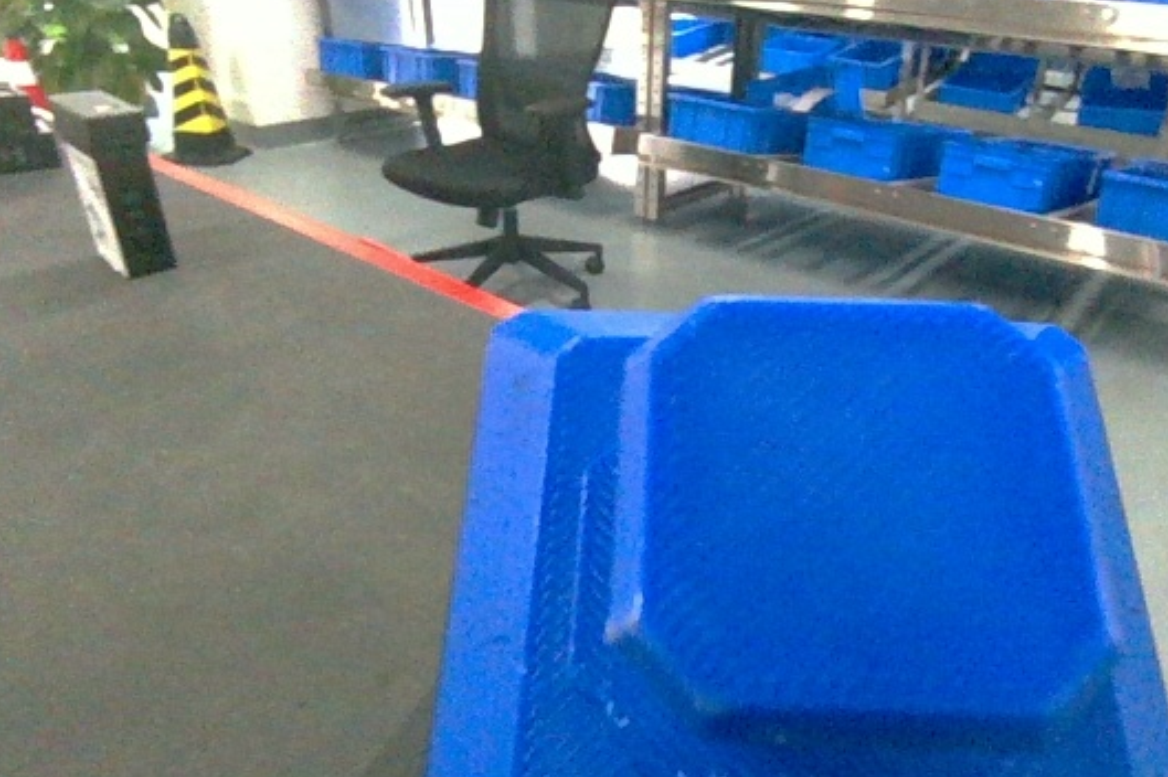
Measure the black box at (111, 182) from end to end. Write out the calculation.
Physical span ~ 15.3 cm
Opposite edges: (91, 91), (133, 277)
Apparent span = sqrt((133 - 91)**2 + (277 - 91)**2) = 191 px
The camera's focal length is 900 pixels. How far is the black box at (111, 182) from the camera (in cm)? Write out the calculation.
Distance = focal length * physical span / apparent span = 900 * 15.3 / 191 = 72.1 cm
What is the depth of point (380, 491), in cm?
49.8
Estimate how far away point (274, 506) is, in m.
0.48
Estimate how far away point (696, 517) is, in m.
0.06
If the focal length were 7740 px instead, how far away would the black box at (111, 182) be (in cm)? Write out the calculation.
Distance = focal length * physical span / apparent span = 7740 * 15.3 / 191 = 620.0 cm
